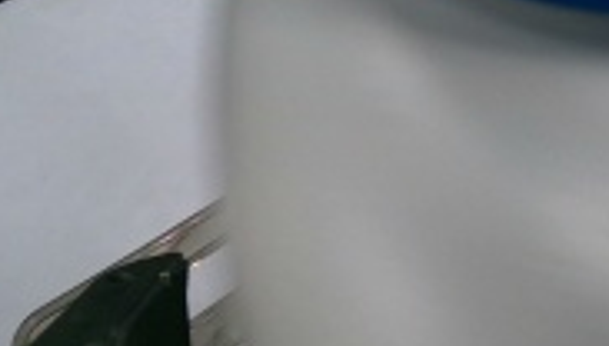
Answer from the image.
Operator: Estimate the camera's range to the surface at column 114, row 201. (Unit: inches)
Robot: Around 12.4 inches.
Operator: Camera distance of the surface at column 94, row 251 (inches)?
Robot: Its depth is about 11.7 inches.
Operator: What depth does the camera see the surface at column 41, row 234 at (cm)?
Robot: It's 30.7 centimetres away.
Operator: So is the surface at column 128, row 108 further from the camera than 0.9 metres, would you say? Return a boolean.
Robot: False
